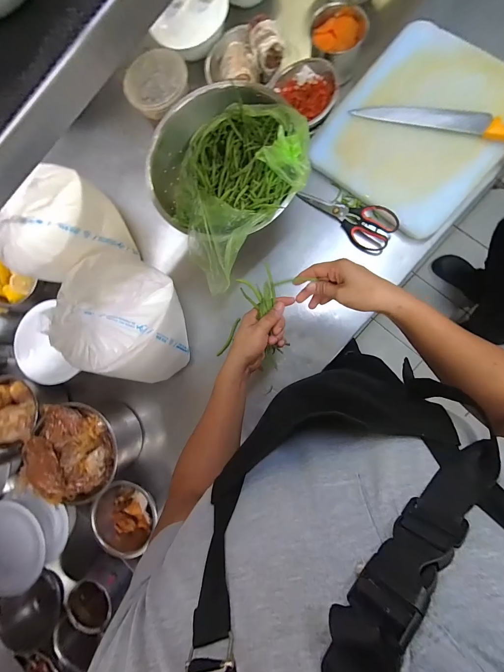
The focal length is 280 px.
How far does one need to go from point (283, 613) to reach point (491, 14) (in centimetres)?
130.9

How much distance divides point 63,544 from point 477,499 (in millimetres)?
838

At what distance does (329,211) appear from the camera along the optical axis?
64.3 centimetres

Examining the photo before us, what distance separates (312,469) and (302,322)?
1.385 ft

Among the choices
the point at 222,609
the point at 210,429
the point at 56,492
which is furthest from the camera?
the point at 56,492

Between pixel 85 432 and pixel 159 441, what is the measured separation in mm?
184

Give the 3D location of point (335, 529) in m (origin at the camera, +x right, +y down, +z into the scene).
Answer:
(0.054, 0.126, 0.185)

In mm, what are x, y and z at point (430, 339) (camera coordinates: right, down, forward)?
(241, 5, 385)

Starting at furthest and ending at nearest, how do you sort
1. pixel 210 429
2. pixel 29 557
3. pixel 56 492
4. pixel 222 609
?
1. pixel 29 557
2. pixel 56 492
3. pixel 210 429
4. pixel 222 609

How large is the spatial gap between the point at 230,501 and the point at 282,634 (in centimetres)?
10.0

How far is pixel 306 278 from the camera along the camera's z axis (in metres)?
0.462

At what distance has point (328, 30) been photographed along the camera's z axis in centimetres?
62.0

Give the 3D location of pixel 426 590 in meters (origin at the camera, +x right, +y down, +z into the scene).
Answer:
(0.085, 0.125, 0.139)

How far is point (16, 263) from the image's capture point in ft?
1.887

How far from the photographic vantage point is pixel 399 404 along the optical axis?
0.286 meters

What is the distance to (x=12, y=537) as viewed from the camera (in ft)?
2.008

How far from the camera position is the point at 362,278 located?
1.327 feet

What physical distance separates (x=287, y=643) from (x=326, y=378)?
1.126 ft

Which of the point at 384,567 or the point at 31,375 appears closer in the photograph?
the point at 384,567

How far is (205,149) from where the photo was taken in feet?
1.806

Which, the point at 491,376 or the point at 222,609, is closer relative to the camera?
the point at 222,609

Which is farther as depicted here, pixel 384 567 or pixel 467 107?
pixel 467 107

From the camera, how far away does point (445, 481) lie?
0.191 meters
